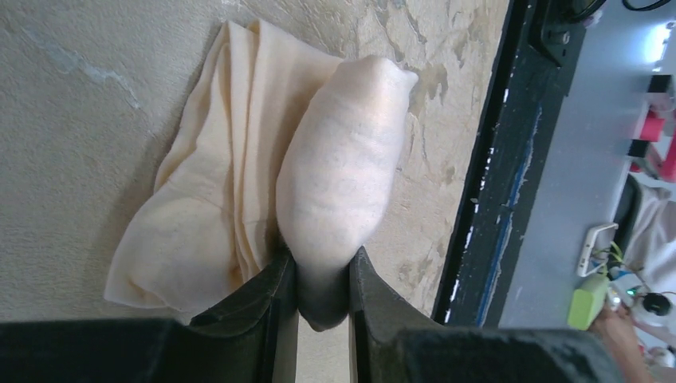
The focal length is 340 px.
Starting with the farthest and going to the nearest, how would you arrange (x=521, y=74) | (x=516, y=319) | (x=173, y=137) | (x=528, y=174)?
(x=516, y=319) → (x=528, y=174) → (x=521, y=74) → (x=173, y=137)

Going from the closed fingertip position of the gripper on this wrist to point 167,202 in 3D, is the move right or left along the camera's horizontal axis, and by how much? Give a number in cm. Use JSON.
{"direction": "left", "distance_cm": 5.2}

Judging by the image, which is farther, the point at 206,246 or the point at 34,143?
the point at 206,246

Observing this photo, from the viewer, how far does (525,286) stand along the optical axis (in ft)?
1.279

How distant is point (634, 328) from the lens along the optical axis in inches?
30.51

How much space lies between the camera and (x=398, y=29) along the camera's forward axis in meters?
0.175

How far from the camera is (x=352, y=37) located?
157 mm

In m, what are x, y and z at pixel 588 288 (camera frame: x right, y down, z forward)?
(0.415, 0.161, 0.574)

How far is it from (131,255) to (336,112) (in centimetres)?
8.1

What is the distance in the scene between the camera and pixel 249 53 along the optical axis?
0.125m

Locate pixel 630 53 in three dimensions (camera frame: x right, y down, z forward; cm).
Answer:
(39.7, -19.2, 46.9)

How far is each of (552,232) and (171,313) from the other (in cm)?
42.7

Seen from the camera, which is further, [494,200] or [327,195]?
[494,200]

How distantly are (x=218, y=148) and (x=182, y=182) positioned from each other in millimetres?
17

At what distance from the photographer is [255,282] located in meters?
0.100

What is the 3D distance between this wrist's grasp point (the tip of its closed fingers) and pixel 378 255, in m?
0.066

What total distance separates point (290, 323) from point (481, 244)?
25.8 cm

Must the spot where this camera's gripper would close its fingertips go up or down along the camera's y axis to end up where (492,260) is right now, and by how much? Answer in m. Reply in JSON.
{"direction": "down", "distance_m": 0.037}

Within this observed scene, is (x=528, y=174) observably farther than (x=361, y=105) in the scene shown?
Yes

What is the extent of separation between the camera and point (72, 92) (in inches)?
3.76

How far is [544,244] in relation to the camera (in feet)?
1.326

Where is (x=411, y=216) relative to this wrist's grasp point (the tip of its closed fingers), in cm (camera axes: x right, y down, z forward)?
(5.2, -0.9, 7.4)

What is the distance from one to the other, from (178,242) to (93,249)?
0.025 m

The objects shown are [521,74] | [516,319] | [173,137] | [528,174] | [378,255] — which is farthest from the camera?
[516,319]

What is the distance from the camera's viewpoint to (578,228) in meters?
0.496

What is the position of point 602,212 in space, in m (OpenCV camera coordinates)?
(0.438, 0.033, 0.574)

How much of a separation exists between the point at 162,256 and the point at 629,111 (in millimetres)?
691
